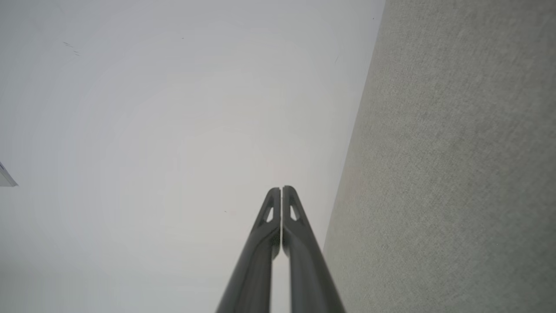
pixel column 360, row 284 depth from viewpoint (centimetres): 31.1
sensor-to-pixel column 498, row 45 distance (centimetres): 12.7
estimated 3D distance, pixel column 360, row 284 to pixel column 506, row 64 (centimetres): 31.2
